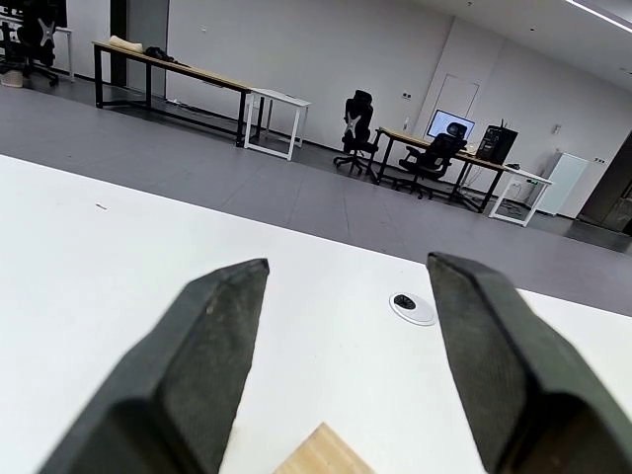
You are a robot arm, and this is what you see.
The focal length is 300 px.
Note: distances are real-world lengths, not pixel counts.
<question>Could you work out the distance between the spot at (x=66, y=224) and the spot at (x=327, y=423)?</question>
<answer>34.9 centimetres</answer>
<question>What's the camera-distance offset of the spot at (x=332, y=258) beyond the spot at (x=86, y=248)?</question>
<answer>13.4 centimetres</answer>
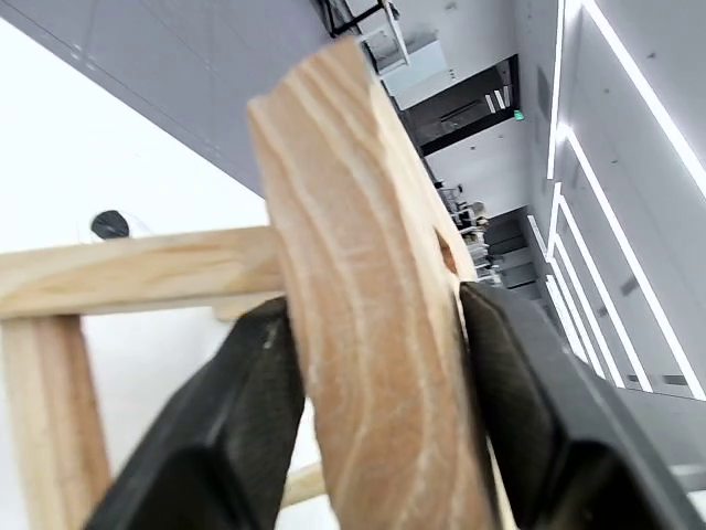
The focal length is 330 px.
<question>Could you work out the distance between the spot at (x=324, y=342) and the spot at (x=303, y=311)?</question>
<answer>0.8 centimetres</answer>
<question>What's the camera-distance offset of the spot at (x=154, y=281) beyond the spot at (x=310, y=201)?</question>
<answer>2.1 centimetres</answer>
